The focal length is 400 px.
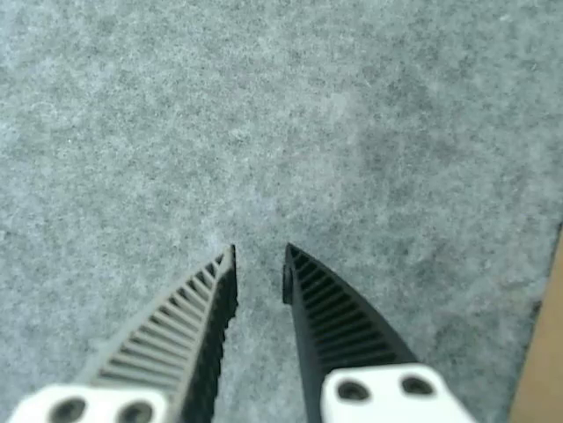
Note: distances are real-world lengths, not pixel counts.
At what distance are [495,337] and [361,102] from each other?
10.7 cm

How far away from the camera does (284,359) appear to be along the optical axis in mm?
152

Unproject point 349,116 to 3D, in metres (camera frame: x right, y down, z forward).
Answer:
(0.031, -0.038, 0.165)

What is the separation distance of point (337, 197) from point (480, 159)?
6.2cm

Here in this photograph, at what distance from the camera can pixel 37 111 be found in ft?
0.527

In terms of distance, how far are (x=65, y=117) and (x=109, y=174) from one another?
2.9cm

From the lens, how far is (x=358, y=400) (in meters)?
0.076

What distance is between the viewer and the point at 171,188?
0.159 m

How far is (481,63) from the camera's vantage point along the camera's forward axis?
0.557 feet

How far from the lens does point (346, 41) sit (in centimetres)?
16.8

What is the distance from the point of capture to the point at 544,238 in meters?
0.161

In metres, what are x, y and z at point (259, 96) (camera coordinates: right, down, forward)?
(-0.006, -0.046, 0.164)

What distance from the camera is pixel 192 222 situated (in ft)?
0.516

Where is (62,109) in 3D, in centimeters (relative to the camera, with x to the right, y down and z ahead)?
(-8.5, -4.0, 16.1)

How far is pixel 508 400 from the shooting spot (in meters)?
0.153

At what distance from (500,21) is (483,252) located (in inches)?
3.91

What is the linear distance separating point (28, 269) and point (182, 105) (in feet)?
0.283

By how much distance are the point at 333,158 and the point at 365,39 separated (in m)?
0.053
